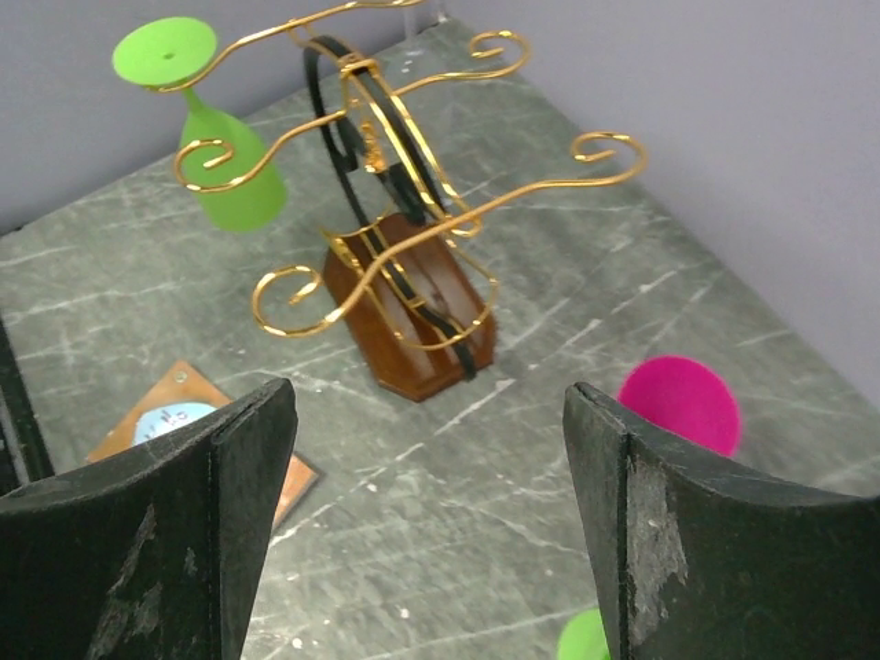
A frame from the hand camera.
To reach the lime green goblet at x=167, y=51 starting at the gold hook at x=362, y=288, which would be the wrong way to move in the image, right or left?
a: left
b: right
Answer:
b
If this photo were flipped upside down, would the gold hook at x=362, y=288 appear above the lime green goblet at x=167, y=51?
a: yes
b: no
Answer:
a
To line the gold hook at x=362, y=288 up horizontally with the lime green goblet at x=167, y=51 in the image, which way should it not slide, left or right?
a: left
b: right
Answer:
b
